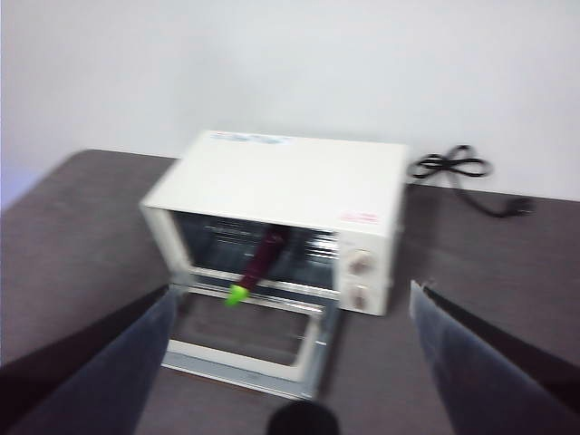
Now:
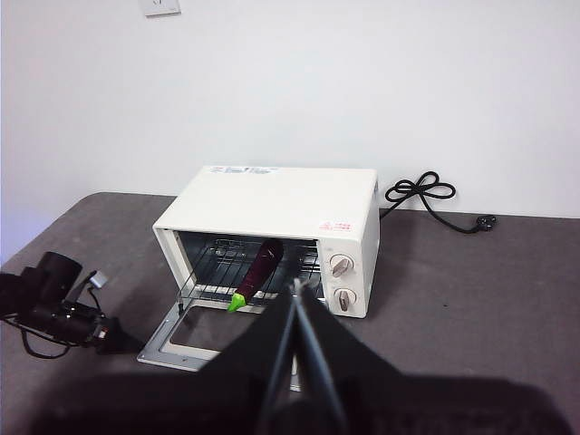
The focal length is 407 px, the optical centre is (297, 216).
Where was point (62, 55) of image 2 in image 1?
out of view
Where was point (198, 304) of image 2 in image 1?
[193, 291]
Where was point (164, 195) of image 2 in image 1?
[158, 156]
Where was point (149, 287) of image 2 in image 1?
[141, 264]
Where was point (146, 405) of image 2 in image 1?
on the gripper
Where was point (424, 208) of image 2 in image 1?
[450, 186]
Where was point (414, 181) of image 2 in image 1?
[443, 155]
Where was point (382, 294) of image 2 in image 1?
[400, 285]
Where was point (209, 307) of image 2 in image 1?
[206, 295]
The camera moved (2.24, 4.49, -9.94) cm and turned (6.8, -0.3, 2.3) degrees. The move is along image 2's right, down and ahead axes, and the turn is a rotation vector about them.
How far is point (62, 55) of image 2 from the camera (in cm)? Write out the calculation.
Match in image 1: out of view, so can't triangulate
Depth by eye ≈ 98.0 cm
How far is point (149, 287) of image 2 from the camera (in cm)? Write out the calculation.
Match in image 1: (141, 264)
Lens distortion: small
Corrected for the turn = (141, 264) rotated by (-6.8, 0.3, -2.3) degrees = (143, 320)
Parallax in y = 320 - 287 = 33 px
Pixels from centre = 320 - 216 = 104 px
Depth = (focal length · move down - pixels from centre · move ahead) / parallax = (407 · 4.49 - 104 · (-9.94)) / 33 = (1827.43 - (-1033.76)) / 33 = 2861.19 / 33 = 86.7 cm
